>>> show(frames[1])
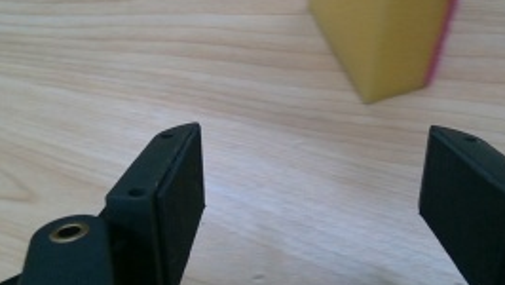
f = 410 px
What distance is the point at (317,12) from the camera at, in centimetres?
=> The camera is 18.5cm from the point at (317,12).
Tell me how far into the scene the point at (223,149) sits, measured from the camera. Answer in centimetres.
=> That's 15.4cm.
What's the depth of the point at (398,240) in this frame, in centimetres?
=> About 12.6cm.
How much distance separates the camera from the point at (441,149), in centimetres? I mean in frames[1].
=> Approximately 9.0cm.
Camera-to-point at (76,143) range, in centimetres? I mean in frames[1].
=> Around 16.3cm.
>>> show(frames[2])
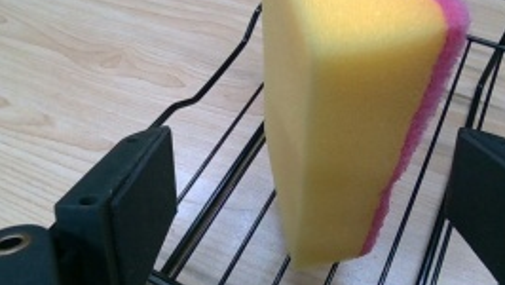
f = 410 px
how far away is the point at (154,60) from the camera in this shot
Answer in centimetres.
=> Roughly 28.6cm from the viewpoint.
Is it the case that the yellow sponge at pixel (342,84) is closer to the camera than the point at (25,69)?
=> Yes.
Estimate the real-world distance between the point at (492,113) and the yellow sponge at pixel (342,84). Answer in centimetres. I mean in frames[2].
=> Looks like 20.1cm.
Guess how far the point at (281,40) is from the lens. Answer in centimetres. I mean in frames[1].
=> It's roughly 18.6cm from the lens.
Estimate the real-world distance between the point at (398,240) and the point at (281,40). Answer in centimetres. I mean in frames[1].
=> Looks like 10.2cm.
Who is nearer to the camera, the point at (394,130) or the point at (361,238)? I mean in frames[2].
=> The point at (394,130) is closer to the camera.
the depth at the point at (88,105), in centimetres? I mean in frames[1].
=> About 17.5cm.
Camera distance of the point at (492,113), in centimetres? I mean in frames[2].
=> The depth is 23.6cm.
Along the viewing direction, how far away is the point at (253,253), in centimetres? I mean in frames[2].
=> Around 19.7cm.
